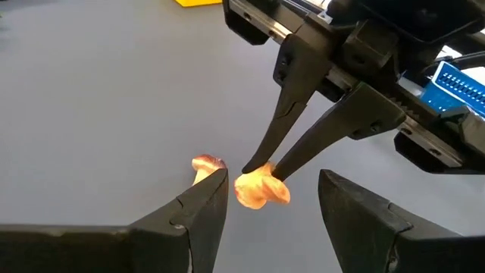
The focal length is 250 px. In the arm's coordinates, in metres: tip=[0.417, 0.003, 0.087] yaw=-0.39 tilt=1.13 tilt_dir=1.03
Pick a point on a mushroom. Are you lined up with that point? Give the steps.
Mushroom: pixel (206, 163)
Spot straight below the gripper: (250, 207)
Error right in the picture ≈ -0.019 m
Error up in the picture ≈ 0.058 m
Picture right, in the arm's axes = (cos(yaw), sin(yaw)) = (cos(-0.39), sin(-0.39)) = (0.925, -0.380)
Picture up, in the arm's axes = (-sin(yaw), cos(yaw)) = (0.380, 0.925)
Move = error right * picture right + error up * picture up = -0.019 * (0.925, -0.380) + 0.058 * (0.380, 0.925) = (0.004, 0.061) m
Target = tip + move = (0.417, 0.003) + (0.004, 0.061) = (0.421, 0.064) m
Distance to move = sqrt(0.004^2 + 0.061^2) = 0.061 m
Lined up (within 0.02 m)? 0.061 >= 0.02, so no
